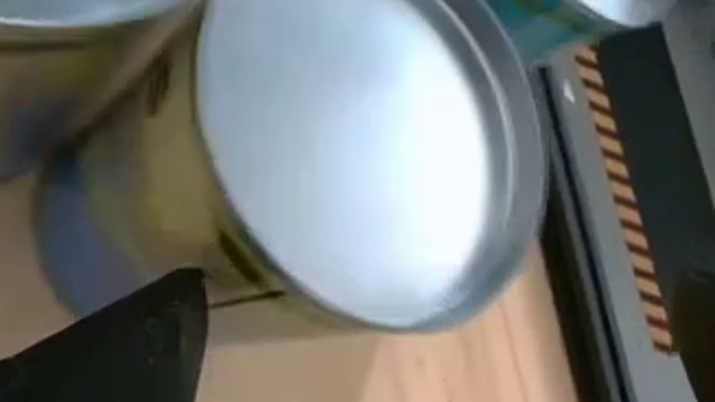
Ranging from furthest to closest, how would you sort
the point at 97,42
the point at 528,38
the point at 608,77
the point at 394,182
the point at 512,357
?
the point at 608,77 > the point at 512,357 > the point at 528,38 > the point at 394,182 > the point at 97,42

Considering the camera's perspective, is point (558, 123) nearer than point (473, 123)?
No

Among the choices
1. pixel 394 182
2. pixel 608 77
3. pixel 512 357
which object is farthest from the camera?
pixel 608 77

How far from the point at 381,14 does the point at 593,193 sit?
0.258m

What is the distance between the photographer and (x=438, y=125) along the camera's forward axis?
120mm

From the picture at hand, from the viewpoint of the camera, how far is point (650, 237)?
5.816 ft

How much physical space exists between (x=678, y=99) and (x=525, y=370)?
193.0 cm

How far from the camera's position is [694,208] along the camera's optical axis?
1933mm

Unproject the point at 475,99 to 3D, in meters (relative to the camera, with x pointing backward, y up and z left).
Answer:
(-0.126, 0.018, -0.021)

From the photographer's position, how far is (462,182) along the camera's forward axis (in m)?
0.121

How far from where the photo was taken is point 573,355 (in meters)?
0.339

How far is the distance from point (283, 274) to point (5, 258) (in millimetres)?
94

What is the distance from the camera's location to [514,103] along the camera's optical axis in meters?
0.130

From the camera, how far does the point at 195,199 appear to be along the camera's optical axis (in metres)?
0.107

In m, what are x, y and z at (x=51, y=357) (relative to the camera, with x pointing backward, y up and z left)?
(-0.076, -0.016, 0.032)

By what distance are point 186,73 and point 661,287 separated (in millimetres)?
1834

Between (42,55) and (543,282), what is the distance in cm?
28.2

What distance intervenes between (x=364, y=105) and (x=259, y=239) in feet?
0.092

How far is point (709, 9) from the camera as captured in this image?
2.229 metres

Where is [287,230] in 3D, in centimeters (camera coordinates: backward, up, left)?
(-10.3, -0.4, 1.0)

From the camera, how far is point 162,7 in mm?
92

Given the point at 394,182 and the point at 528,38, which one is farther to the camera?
the point at 528,38

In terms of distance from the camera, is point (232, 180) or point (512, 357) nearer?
point (232, 180)
